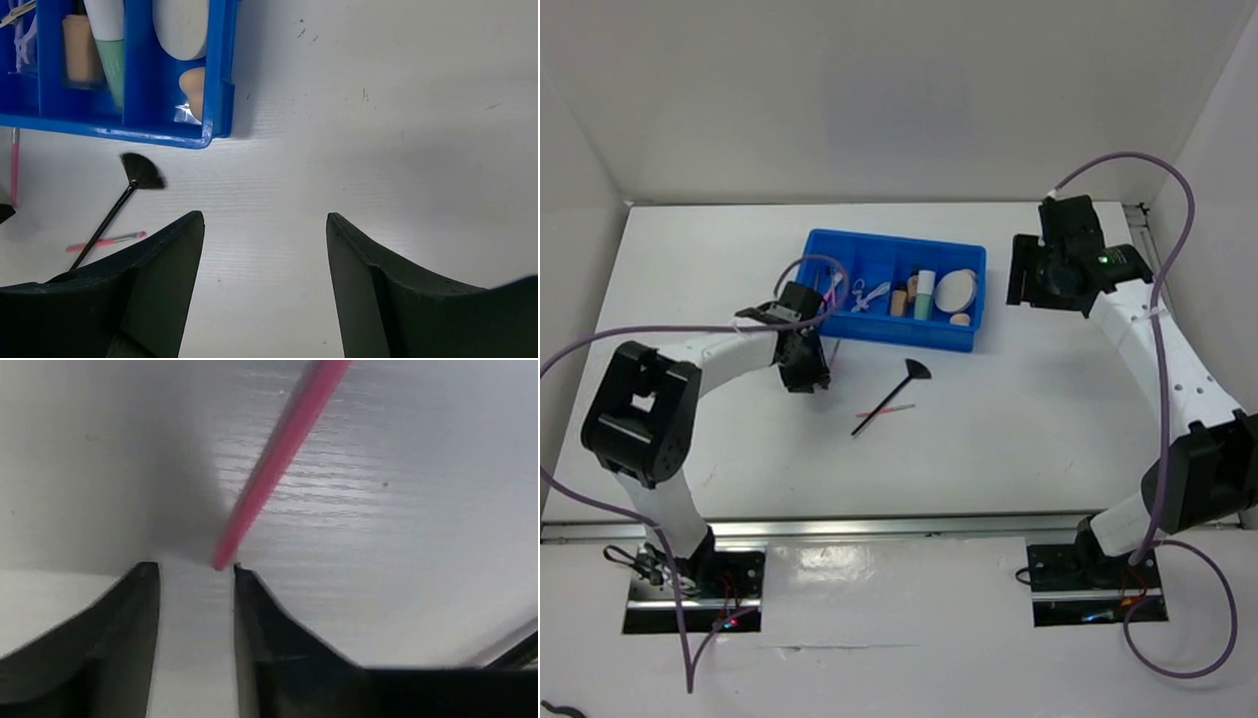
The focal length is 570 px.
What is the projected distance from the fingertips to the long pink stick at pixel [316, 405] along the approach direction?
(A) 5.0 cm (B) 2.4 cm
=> (B)
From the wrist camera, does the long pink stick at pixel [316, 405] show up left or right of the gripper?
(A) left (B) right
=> (B)
